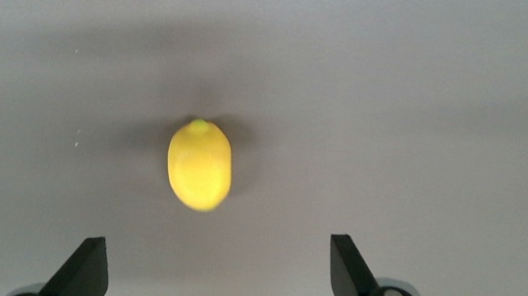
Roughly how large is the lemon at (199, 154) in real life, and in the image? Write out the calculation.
Actual span ≈ 8.4 cm
Opposite edges: (199, 120), (199, 210)
Span in pixels = 210 - 120 = 90 px
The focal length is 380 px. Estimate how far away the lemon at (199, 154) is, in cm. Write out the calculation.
Depth = focal length * actual span / span in pixels = 380 * 8.4 / 90 = 35.5 cm
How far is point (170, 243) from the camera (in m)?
0.427
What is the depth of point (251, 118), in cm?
38.3
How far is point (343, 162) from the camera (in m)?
0.396
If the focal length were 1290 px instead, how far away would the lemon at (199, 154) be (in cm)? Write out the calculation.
Depth = focal length * actual span / span in pixels = 1290 * 8.4 / 90 = 120.4 cm
